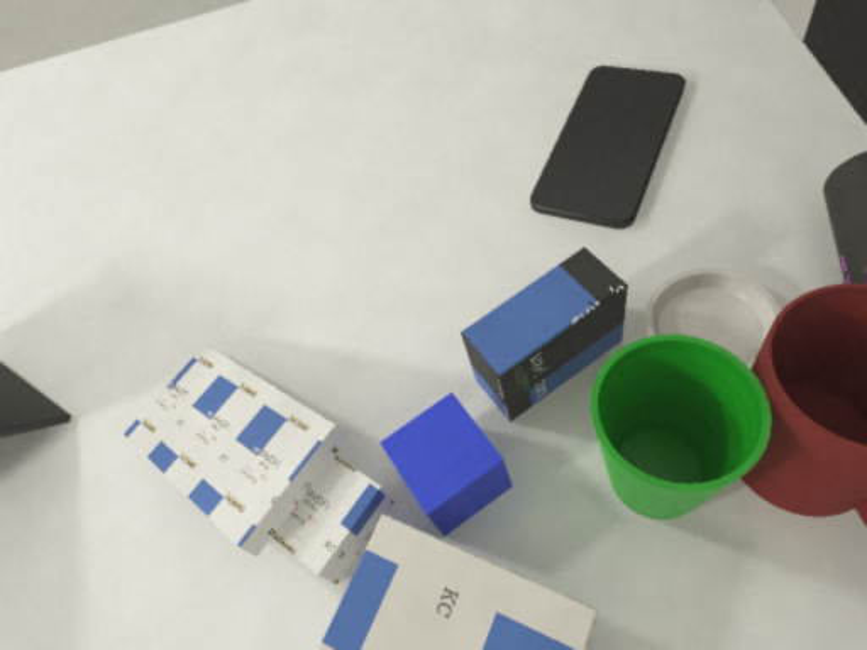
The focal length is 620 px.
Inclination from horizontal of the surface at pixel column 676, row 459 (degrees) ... 0
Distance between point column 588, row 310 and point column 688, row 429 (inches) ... 3.2
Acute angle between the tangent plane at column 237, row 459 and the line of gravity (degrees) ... 76
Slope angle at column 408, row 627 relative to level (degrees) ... 0
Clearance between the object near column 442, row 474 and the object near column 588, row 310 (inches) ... 0.8
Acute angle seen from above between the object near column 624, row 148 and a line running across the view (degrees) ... 65
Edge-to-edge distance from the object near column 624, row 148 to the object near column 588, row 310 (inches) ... 2.5
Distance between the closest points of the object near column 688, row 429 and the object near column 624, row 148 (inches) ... 5.5
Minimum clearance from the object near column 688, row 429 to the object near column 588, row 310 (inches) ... 1.5
